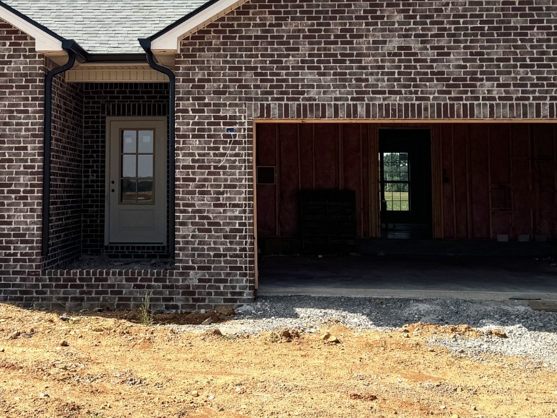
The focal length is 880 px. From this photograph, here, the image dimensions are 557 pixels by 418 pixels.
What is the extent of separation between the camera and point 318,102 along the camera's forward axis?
38.0ft

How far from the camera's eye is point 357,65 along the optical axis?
37.9 feet

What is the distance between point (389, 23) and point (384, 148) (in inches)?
266

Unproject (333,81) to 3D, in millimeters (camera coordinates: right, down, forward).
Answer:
(716, -1688, 11572)

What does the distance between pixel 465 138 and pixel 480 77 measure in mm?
6215

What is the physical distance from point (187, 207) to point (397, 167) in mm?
7641

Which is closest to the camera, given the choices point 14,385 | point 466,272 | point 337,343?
point 14,385

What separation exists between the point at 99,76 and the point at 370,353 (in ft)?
18.6

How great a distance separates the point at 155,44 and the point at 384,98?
3084 mm

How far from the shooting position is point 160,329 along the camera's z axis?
10.8 m

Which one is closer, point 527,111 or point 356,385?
point 356,385

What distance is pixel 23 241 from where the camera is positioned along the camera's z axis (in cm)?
1159

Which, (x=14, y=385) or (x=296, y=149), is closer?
(x=14, y=385)

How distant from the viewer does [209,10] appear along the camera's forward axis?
37.0 feet

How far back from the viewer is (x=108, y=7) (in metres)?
13.4

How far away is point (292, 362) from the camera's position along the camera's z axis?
31.3 ft

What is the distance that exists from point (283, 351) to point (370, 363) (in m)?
1.01

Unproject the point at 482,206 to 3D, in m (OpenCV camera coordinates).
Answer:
(3.98, -0.09, 17.92)

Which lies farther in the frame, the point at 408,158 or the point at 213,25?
the point at 408,158

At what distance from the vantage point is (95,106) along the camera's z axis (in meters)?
14.7

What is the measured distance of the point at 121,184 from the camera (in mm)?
15181

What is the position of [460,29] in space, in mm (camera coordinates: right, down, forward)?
(2364, -2365, 11586)

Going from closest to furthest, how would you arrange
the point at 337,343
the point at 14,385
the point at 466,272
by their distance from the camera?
the point at 14,385
the point at 337,343
the point at 466,272
